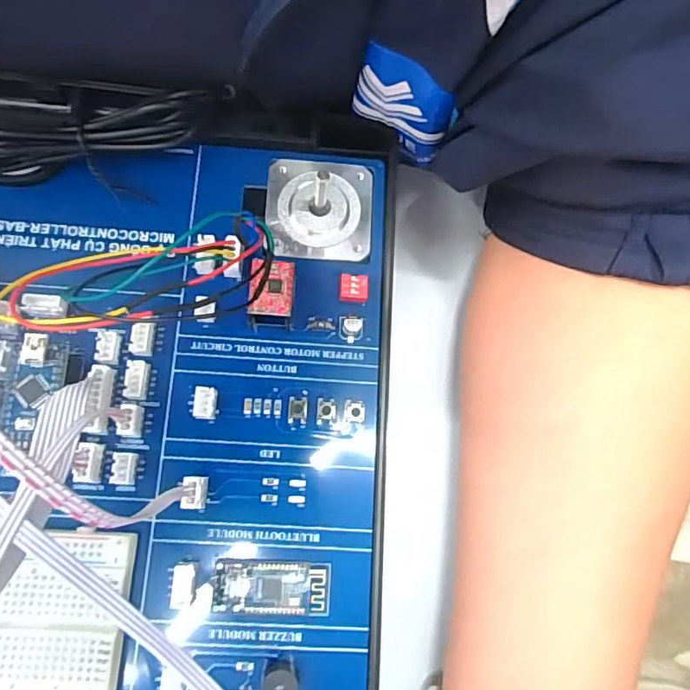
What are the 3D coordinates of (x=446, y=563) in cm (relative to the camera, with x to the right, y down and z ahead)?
(4.2, 9.0, 21.9)

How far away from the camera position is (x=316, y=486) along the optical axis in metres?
0.19

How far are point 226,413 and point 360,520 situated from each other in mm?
60

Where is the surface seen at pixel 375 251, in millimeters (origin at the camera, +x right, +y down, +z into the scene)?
(12, -37, 210)

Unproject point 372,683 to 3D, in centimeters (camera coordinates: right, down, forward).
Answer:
(0.9, 11.0, 17.2)

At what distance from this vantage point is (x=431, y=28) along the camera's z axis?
6.56 inches

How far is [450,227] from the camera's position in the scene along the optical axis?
0.26m

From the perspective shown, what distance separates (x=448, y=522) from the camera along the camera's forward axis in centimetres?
22.3

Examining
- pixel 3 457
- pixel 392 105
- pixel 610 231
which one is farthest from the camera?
pixel 392 105

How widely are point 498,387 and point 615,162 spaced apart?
0.08 m

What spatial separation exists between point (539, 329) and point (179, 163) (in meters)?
0.15

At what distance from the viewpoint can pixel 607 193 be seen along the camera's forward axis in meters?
0.18

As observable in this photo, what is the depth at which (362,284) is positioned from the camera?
0.20 metres

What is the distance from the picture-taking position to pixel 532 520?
17.5 cm

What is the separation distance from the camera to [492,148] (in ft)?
0.59

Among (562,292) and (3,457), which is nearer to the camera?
(3,457)

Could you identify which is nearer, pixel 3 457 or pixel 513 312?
pixel 3 457

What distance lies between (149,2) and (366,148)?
0.303 feet

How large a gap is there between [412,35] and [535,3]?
0.04 m

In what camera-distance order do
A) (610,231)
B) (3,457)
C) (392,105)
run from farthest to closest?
(392,105) > (610,231) > (3,457)

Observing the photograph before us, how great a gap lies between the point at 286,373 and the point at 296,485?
40 millimetres

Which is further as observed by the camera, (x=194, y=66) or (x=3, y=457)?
(x=194, y=66)

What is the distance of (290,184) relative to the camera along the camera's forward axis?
0.21 metres
